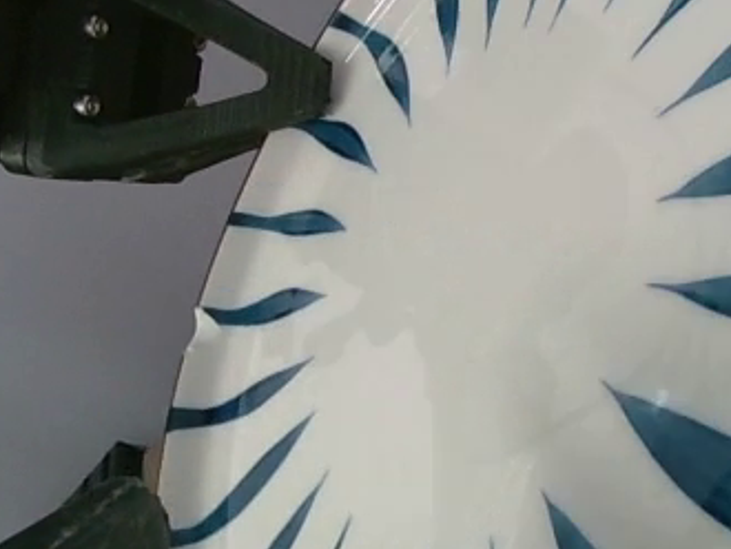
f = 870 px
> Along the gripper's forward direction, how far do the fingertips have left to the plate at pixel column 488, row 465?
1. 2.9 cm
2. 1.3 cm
1. 2.9 cm
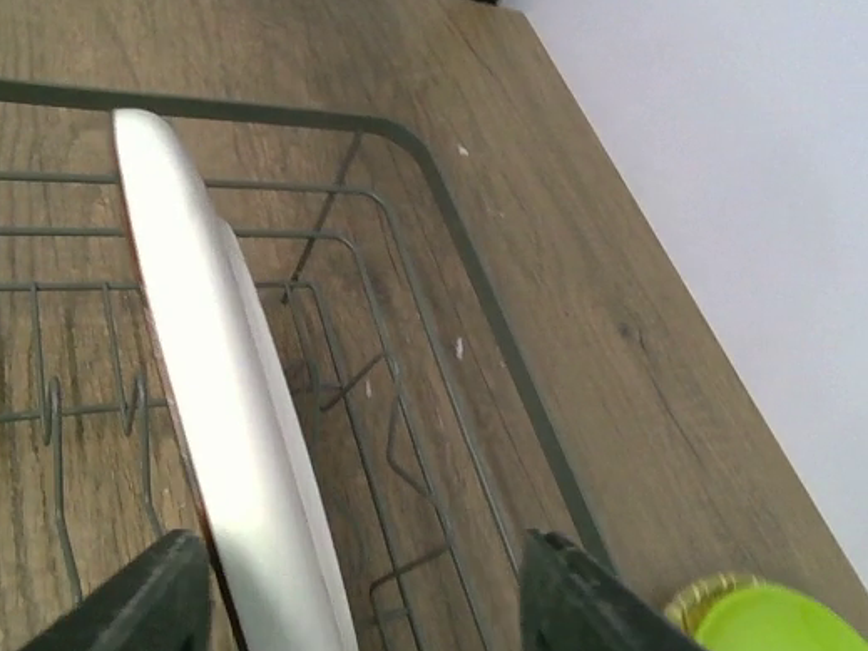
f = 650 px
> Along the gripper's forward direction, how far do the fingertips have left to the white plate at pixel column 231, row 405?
2.1 cm
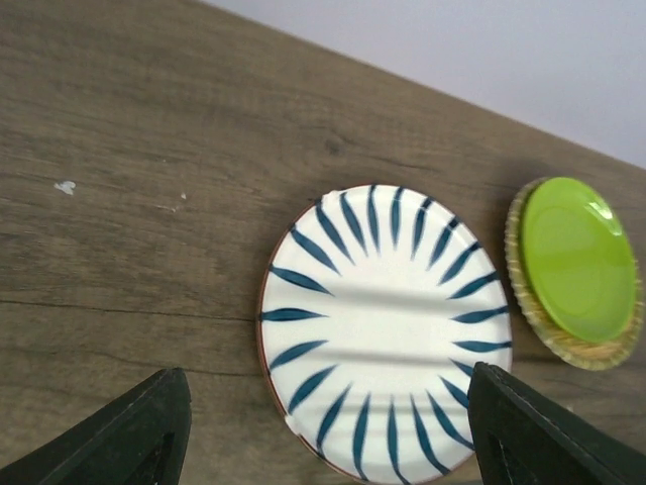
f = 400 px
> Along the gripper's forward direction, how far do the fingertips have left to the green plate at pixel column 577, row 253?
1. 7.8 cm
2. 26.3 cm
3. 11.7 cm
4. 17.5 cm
2. 26.3 cm
